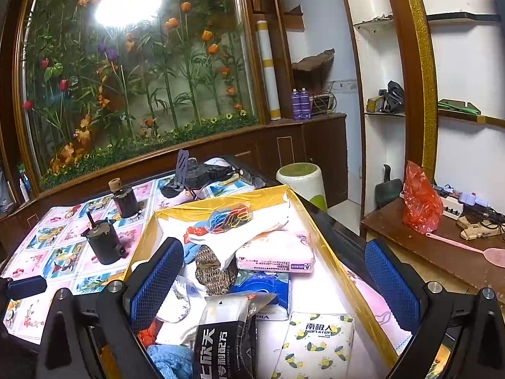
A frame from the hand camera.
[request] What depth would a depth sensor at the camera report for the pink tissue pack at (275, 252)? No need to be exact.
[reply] 21cm
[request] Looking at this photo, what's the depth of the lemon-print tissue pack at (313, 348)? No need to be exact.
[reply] 13cm
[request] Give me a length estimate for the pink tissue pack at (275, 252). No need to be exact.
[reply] 7cm
